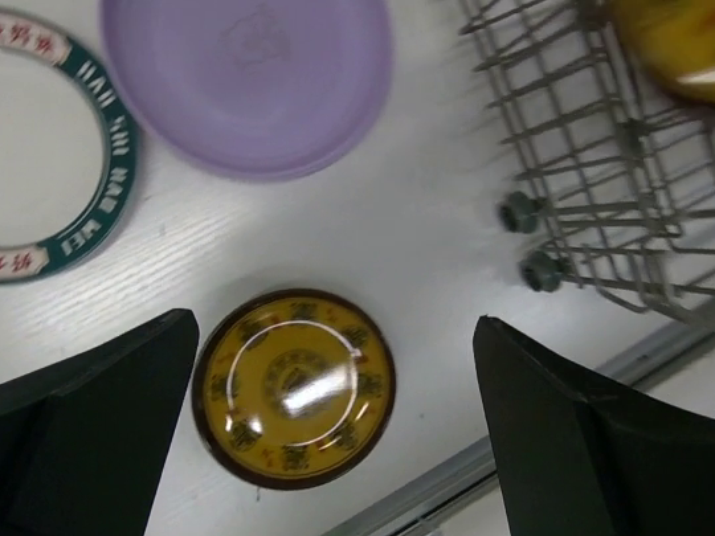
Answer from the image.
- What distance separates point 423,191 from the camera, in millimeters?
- Close to 421 mm.
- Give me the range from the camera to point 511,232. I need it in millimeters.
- The camera is 438 mm from point 511,232.
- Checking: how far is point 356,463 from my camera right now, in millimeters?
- I'd say 396 mm.
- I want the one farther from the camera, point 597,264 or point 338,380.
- point 597,264
